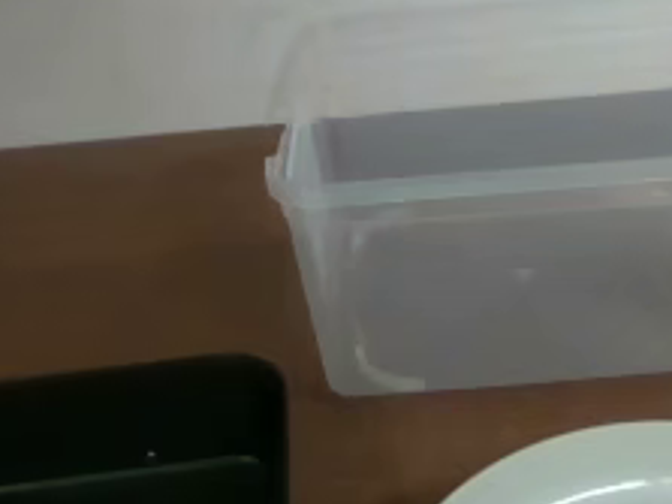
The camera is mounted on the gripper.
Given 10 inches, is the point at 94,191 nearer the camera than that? No.
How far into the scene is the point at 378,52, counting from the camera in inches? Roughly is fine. 19
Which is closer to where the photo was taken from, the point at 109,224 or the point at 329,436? point at 329,436
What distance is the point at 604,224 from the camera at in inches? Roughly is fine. 13
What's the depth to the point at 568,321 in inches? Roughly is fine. 14
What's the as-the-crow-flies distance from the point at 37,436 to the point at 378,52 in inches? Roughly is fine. 10
